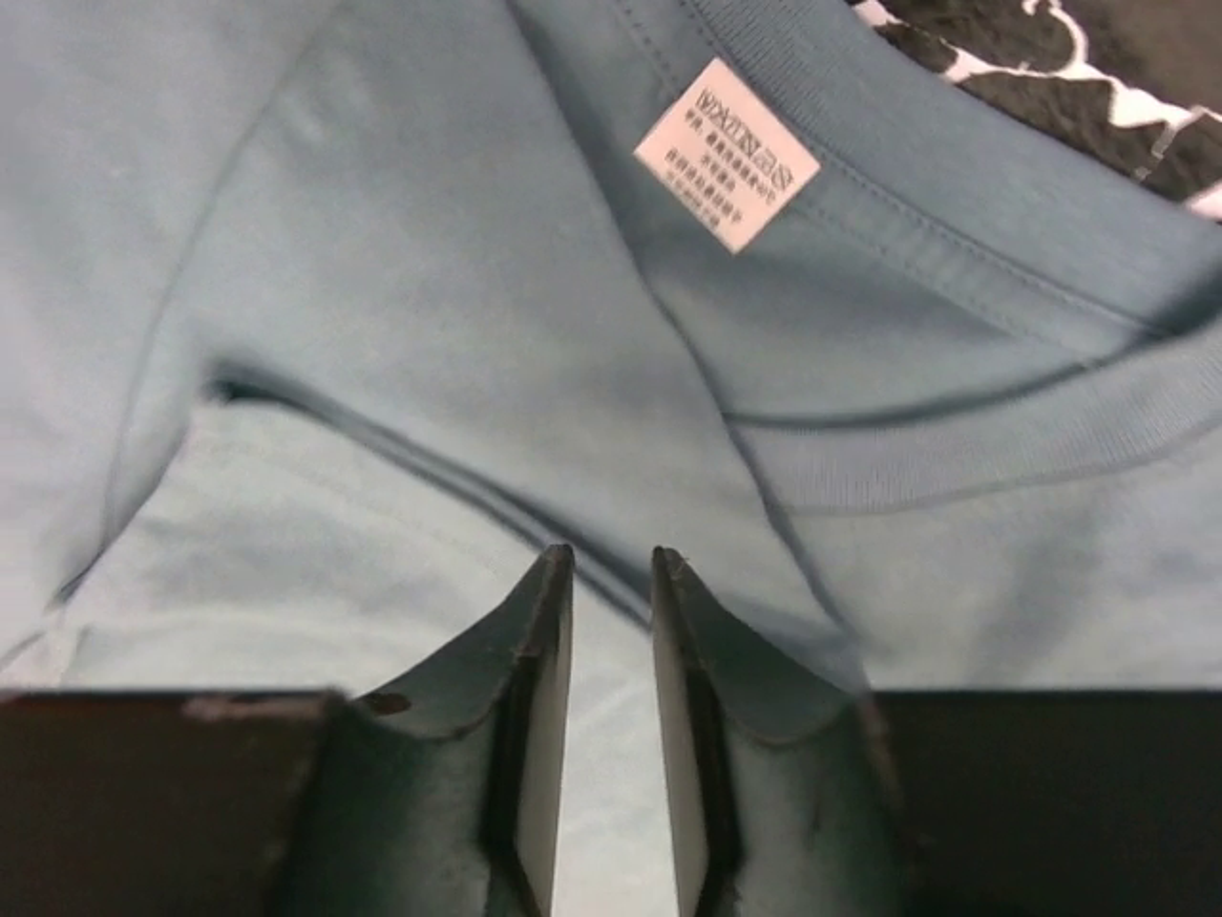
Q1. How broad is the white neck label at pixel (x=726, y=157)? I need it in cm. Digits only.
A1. 2.5

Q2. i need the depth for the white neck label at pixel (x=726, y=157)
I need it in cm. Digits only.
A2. 12.3

